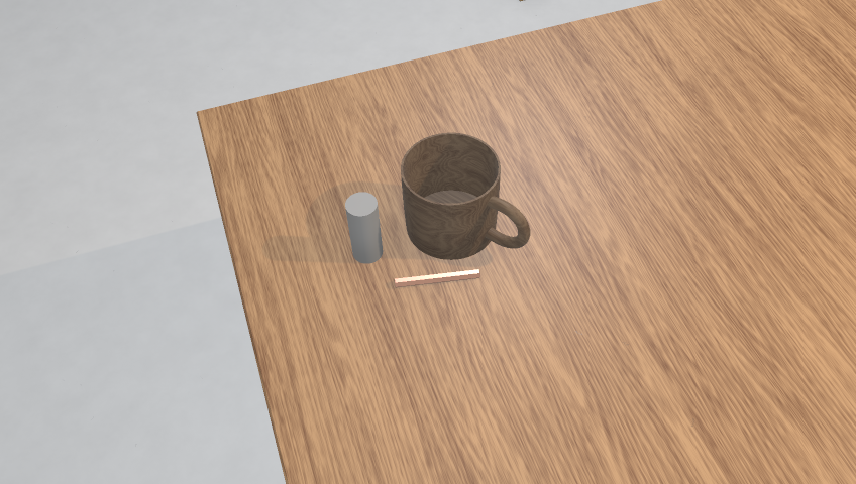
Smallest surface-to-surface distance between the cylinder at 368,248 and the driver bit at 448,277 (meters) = 0.027
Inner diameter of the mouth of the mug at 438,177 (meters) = 0.077
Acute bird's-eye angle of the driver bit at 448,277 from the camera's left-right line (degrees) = 7
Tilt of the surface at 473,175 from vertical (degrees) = 1
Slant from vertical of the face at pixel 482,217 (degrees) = 1
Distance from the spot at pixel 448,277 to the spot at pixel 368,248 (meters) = 0.070
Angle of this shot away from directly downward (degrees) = 39
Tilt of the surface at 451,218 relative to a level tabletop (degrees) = 90
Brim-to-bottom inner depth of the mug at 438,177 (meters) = 0.068
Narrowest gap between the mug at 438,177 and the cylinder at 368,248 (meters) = 0.024
